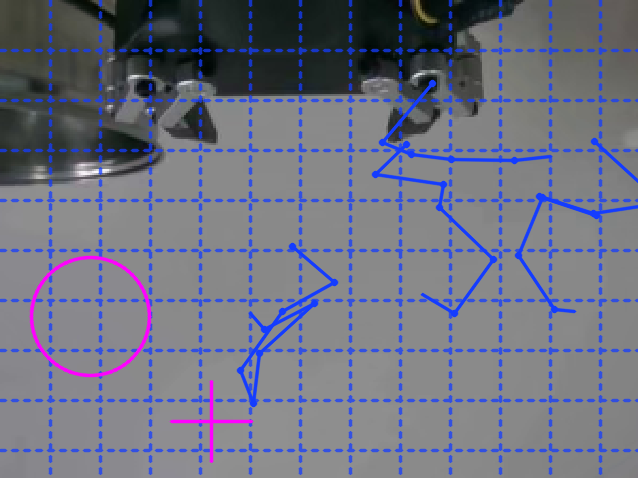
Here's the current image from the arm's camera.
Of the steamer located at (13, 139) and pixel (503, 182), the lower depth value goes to the steamer located at (13, 139).
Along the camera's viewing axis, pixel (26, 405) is 61.7 centimeters out.
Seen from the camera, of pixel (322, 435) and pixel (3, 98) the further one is pixel (322, 435).
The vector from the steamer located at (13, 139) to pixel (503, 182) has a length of 61.9 centimeters.
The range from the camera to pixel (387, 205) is 63.2 centimeters.
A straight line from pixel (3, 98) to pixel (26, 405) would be 57.8 centimeters long.
